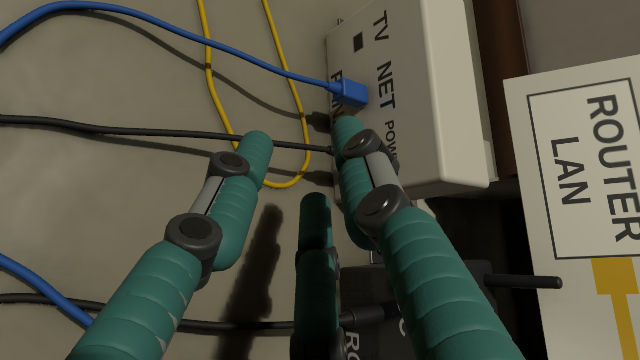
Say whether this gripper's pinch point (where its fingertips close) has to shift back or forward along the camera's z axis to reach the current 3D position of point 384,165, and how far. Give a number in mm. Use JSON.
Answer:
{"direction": "back", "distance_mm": 51}

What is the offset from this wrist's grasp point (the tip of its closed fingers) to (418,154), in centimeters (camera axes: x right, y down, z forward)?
(6.9, -1.3, 6.3)

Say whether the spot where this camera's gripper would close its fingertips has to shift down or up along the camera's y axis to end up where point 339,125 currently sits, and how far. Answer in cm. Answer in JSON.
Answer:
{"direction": "up", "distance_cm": 2.1}

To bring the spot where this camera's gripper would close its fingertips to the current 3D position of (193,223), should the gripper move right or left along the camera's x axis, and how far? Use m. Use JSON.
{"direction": "left", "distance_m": 0.028}

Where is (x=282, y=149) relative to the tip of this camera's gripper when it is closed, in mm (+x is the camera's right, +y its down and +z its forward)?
(-21, -20, 98)

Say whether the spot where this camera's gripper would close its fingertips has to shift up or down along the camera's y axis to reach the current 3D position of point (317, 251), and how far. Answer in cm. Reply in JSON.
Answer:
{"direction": "down", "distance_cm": 3.2}

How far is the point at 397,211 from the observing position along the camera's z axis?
0.289ft

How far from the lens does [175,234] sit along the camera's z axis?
93mm

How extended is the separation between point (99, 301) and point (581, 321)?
1.010 feet

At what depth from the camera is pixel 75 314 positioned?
0.516 ft

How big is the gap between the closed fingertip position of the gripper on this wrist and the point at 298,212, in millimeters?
102

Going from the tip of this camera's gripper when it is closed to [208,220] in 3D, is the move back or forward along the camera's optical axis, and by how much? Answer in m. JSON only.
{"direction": "back", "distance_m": 0.065}

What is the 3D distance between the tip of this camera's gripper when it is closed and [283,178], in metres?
0.096

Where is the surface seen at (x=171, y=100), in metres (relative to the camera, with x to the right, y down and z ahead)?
(-0.089, -0.048, 0.218)

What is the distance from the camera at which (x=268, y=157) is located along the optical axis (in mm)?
158

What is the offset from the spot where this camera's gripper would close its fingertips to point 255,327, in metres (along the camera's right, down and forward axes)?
(-0.029, 0.084, 0.031)

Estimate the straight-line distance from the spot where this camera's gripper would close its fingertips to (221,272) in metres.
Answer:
0.095

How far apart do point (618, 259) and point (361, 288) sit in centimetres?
18.3

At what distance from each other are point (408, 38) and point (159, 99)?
0.165m

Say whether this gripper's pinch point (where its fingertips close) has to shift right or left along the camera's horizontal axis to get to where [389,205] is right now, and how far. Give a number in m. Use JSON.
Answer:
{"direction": "right", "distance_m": 0.024}
